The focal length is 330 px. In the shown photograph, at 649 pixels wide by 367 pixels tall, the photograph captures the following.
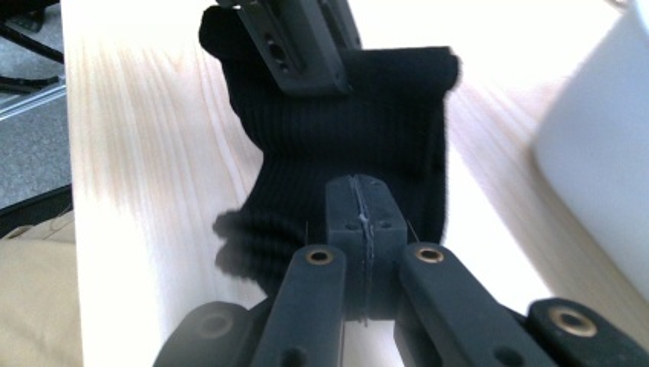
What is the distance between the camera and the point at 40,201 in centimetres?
36.2

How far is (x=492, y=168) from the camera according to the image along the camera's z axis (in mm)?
156

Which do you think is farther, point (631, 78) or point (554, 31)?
point (554, 31)

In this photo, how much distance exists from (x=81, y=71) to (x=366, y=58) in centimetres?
20.3

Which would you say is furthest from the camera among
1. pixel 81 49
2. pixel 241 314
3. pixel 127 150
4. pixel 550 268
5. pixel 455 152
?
pixel 81 49

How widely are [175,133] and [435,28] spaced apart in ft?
0.533

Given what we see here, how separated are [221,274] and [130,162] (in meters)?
0.084

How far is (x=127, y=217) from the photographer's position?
164 mm

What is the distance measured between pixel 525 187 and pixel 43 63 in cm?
163.3

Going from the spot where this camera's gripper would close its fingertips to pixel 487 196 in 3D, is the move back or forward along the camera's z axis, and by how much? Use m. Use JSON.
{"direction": "forward", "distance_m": 0.039}

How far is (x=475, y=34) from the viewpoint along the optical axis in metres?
0.191

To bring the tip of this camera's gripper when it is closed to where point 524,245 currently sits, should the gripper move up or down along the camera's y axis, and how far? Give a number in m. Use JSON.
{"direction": "down", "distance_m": 0.020}

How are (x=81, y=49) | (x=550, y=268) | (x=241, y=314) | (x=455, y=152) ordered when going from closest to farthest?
(x=241, y=314)
(x=550, y=268)
(x=455, y=152)
(x=81, y=49)

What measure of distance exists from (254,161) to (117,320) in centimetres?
9.4

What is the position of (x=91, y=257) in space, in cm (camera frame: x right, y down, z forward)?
(-11.1, 3.5, 15.7)

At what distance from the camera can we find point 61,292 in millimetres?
240

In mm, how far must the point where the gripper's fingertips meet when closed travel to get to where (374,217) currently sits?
43

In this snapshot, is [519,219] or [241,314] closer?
[241,314]

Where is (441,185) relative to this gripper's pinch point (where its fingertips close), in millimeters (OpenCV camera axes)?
(36, -6, 15)

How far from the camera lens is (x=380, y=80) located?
0.363 ft

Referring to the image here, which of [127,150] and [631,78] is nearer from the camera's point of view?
[631,78]

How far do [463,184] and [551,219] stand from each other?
0.039 meters

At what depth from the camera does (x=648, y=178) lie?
0.102m

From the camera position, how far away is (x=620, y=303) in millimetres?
127

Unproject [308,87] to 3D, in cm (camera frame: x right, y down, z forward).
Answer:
(-0.5, -3.2, 11.0)

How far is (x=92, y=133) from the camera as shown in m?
0.190

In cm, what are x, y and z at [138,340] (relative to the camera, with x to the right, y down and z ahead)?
(-7.8, 6.7, 14.0)
